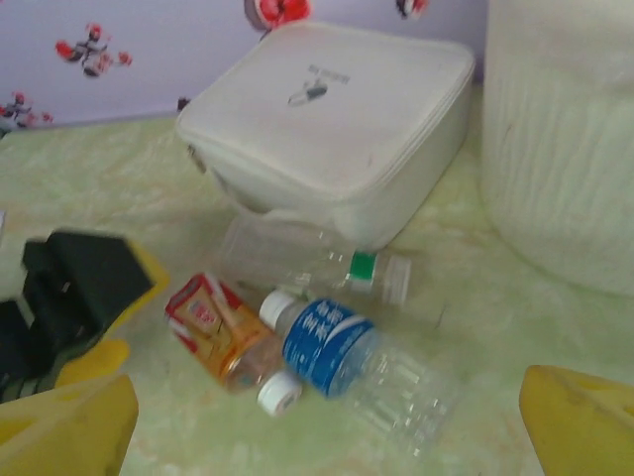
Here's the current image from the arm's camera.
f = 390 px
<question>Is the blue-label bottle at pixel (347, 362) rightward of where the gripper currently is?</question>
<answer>Yes</answer>
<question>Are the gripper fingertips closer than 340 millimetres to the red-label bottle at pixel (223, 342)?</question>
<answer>Yes</answer>
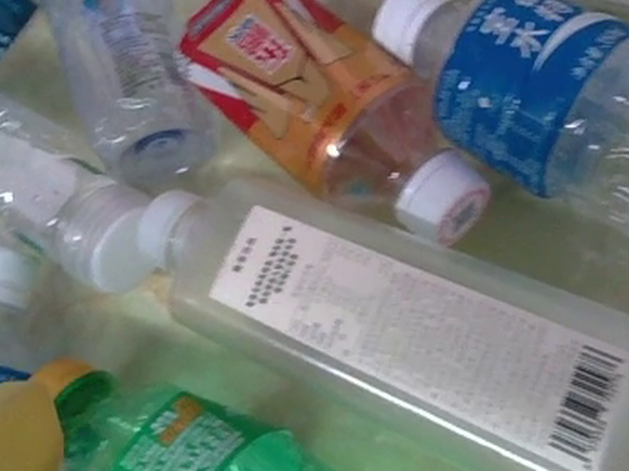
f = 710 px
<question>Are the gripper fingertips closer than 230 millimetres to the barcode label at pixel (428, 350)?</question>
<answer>Yes</answer>
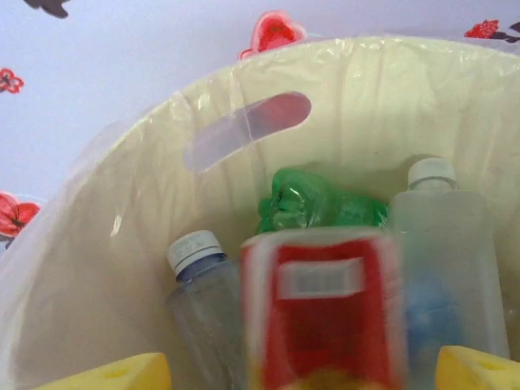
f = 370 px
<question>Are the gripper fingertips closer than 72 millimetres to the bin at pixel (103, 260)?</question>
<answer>No</answer>
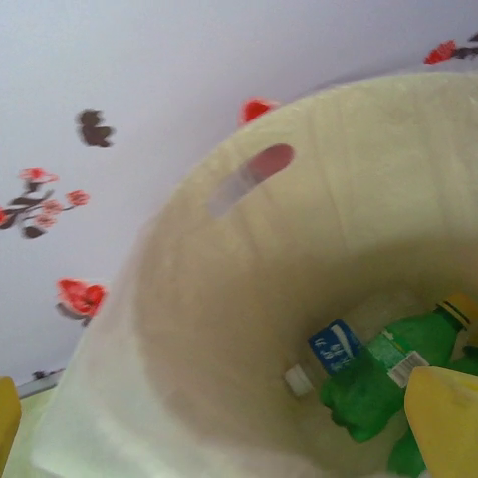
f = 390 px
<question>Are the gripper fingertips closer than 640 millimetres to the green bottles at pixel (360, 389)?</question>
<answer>Yes</answer>
